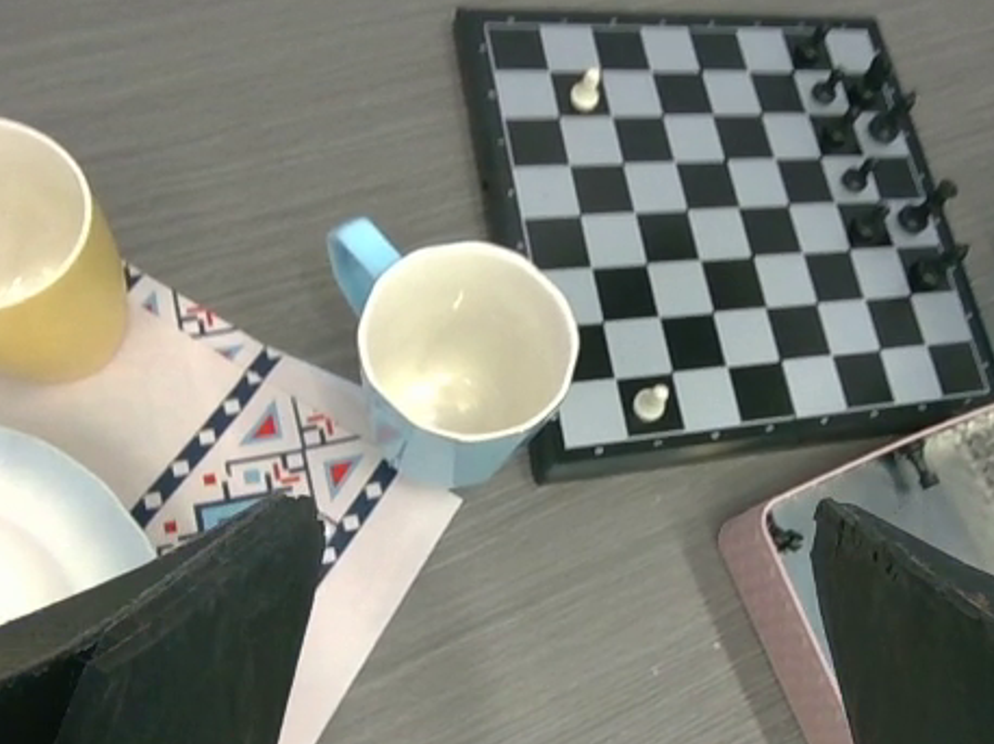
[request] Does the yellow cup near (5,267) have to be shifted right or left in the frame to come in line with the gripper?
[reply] right
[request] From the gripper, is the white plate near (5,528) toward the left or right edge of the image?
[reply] left
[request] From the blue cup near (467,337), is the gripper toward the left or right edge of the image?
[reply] right
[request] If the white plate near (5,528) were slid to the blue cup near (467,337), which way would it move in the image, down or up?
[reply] up
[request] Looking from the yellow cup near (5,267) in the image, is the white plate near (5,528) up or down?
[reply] down
